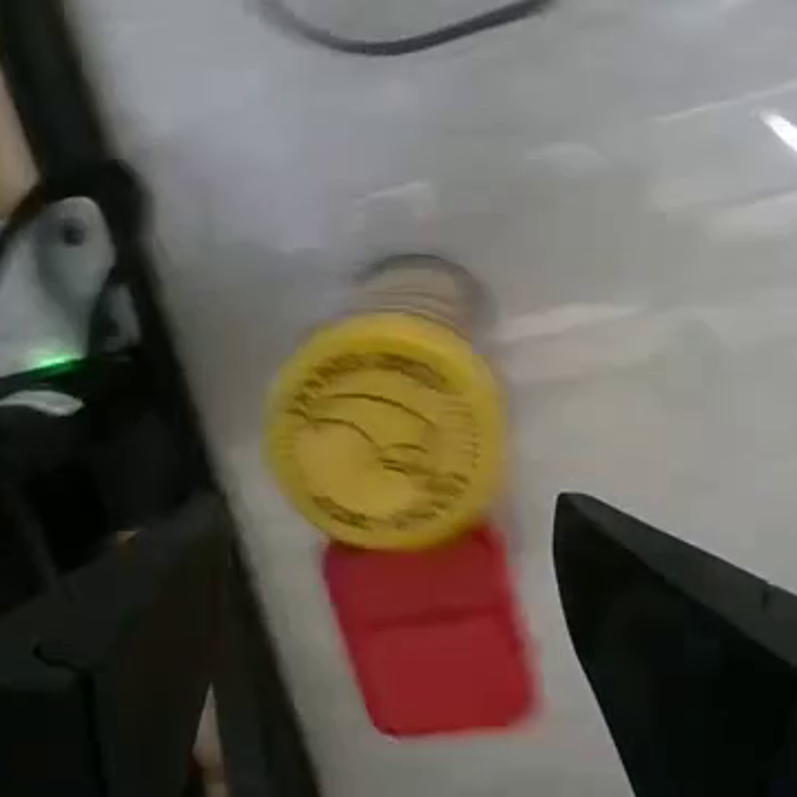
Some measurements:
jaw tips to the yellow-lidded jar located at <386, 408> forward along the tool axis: 5.1 cm.
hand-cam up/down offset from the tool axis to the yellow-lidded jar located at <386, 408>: 0.1 cm up.
